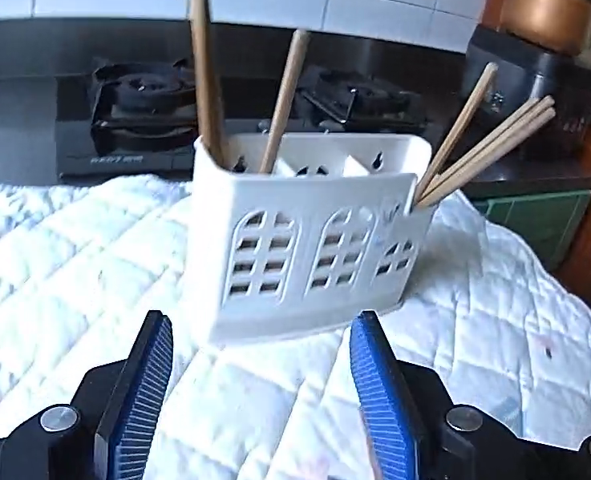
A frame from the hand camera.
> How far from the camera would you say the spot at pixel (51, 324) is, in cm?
Approximately 33.9 cm
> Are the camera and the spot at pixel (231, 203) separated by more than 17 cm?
Yes
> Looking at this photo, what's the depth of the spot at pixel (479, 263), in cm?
Approximately 53.4 cm
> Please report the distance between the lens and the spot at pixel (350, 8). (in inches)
Approximately 43.4 in
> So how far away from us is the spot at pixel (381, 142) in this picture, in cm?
Approximately 39.9 cm
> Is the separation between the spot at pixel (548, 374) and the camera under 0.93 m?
Yes
